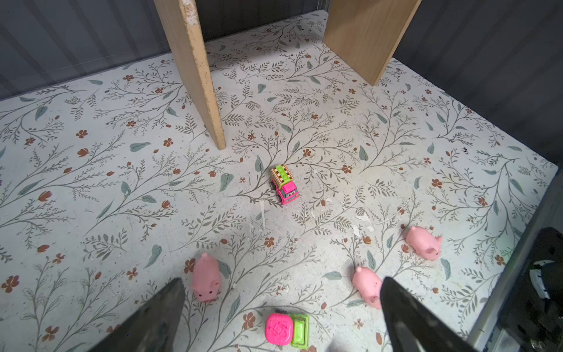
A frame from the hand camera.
farther object (the spot at pixel [206, 176] | the pink-and-green toy at pixel [286, 329]) = The spot at pixel [206, 176]
range to the spot at pixel [347, 161] = 0.358 metres
the spot at pixel [63, 238] camera range = 0.255 metres
the spot at pixel [491, 204]-to-spot at pixel [481, 74] depth gap = 0.117 metres
the spot at pixel [259, 274] depth from viewpoint = 0.256 metres
